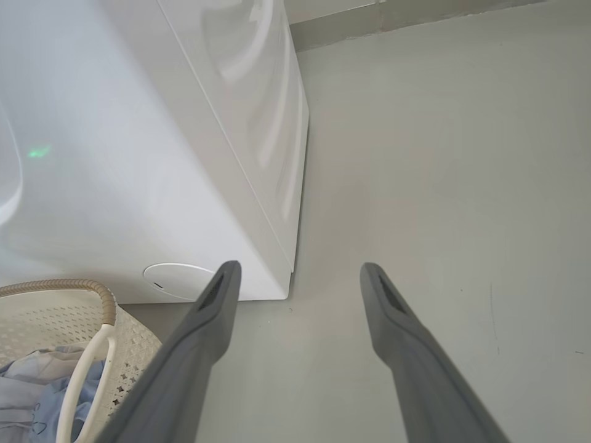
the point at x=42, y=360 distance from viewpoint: 31 centimeters
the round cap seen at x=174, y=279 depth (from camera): 34 centimeters
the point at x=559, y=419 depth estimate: 25 centimeters
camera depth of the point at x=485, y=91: 53 centimeters
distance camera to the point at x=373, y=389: 30 centimeters
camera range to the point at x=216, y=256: 28 centimeters
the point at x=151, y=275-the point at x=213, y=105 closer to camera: the point at x=213, y=105
